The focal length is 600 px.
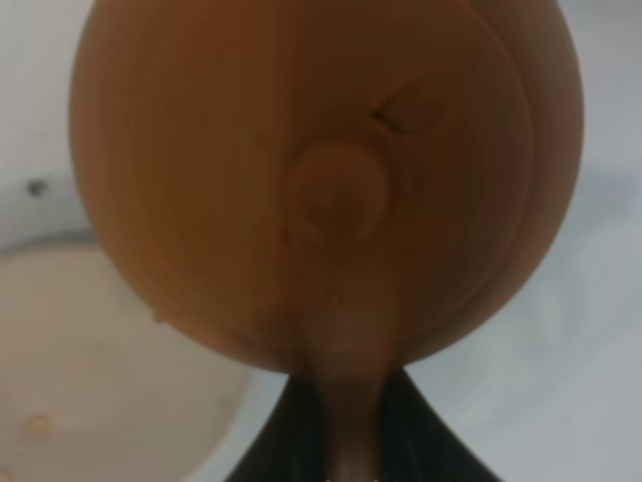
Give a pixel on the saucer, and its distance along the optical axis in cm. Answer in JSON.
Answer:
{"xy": [100, 372], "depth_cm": 21.9}

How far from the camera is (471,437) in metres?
0.29

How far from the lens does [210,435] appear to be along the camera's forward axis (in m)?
0.25

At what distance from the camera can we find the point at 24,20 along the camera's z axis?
6.85 inches

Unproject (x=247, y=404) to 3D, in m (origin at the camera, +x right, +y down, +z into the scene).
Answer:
(-0.030, 0.066, 0.253)

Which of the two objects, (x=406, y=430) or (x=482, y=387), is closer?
(x=406, y=430)

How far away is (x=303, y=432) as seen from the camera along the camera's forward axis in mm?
92

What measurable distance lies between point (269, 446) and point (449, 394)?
199 mm

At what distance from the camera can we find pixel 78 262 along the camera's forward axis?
0.20 m

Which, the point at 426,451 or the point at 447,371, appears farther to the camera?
the point at 447,371

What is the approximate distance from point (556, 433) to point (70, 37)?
0.926 feet

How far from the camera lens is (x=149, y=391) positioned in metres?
0.23

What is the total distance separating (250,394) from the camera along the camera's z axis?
0.826ft

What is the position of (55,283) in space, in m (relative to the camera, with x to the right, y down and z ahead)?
(-0.087, 0.013, 0.202)

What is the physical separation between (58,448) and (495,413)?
190 mm

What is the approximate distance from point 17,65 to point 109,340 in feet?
0.31

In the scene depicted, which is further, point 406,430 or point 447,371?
point 447,371

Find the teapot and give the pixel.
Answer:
[321, 180]

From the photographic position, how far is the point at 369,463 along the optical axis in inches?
4.19
